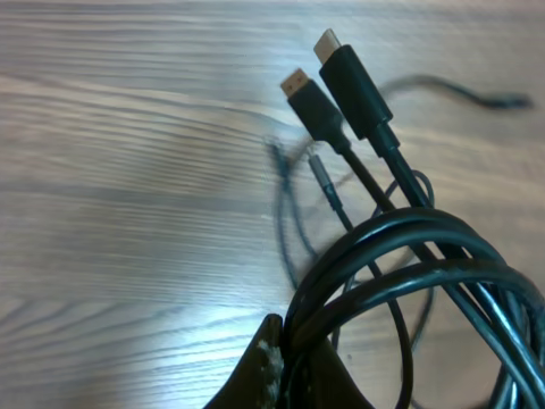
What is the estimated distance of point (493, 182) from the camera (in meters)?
0.30

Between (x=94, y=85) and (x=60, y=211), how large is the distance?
94 millimetres

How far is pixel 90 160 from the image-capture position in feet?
0.90

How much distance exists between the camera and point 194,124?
274 mm

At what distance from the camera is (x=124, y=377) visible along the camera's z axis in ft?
1.03

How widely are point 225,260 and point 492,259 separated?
0.23 metres

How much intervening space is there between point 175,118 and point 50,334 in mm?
196

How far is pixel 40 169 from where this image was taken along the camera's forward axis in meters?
0.27

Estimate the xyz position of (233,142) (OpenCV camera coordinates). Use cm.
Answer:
(-2.9, -4.6, 27.9)

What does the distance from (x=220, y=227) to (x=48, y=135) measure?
0.14 m

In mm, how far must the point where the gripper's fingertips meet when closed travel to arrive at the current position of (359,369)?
276

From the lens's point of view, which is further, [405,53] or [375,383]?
[375,383]

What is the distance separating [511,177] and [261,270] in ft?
0.75

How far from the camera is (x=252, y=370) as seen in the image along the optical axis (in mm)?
65

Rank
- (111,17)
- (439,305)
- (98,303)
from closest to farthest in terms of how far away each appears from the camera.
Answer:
(111,17), (98,303), (439,305)

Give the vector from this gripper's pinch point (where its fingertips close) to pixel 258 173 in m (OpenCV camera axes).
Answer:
(-0.016, -0.058, 0.190)

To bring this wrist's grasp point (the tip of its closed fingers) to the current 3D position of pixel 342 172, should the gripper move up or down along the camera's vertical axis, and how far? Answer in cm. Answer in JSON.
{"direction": "up", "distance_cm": 5.9}

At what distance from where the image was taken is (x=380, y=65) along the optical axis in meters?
0.28

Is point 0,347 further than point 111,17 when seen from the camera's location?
Yes

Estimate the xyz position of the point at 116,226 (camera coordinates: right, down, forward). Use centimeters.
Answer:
(-11.6, 1.7, 28.5)

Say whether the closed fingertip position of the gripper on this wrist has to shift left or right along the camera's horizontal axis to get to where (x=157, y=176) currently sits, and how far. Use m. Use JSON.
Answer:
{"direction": "left", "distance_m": 0.090}

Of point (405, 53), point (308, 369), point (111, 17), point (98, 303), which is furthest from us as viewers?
point (98, 303)

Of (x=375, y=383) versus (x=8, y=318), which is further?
(x=375, y=383)

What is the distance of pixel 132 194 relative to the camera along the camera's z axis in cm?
28.1

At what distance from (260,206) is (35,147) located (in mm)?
163

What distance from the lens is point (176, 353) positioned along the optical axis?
313 mm

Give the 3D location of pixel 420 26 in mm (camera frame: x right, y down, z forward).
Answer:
(113, -135, 272)
